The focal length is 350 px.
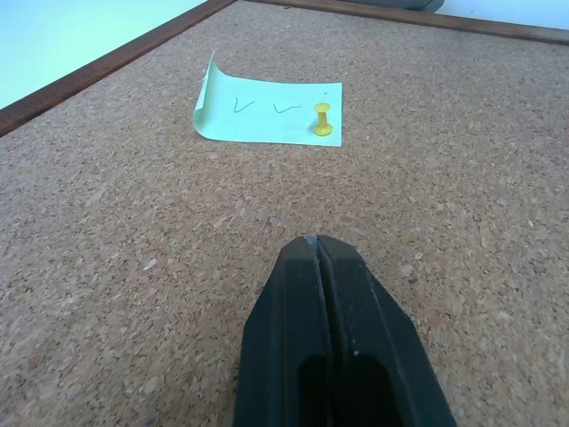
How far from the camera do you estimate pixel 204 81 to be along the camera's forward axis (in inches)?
7.22

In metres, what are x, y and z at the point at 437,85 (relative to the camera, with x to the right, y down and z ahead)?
(0.078, -0.067, 0.176)

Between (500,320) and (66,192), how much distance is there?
14.9 cm

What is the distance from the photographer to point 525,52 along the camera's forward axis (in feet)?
0.65

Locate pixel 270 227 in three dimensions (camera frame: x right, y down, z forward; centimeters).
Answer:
(-0.4, 0.3, 11.7)

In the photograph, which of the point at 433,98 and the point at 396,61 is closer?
the point at 433,98

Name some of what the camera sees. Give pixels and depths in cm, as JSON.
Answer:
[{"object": "yellow pushpin", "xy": [323, 120], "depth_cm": 15.0}, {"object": "green note", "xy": [266, 110], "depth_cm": 16.5}]

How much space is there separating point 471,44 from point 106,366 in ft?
0.80

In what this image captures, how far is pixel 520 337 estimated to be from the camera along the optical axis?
90 millimetres

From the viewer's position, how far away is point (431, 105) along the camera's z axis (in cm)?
16.4

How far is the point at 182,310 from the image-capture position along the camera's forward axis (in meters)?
0.10

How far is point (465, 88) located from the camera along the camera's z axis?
0.570ft

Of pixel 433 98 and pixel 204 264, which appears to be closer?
pixel 204 264

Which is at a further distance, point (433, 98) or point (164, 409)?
point (433, 98)

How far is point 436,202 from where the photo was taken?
122 millimetres

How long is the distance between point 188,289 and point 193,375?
0.03 metres

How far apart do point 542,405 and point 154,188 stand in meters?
0.13

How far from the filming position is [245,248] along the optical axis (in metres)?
0.11
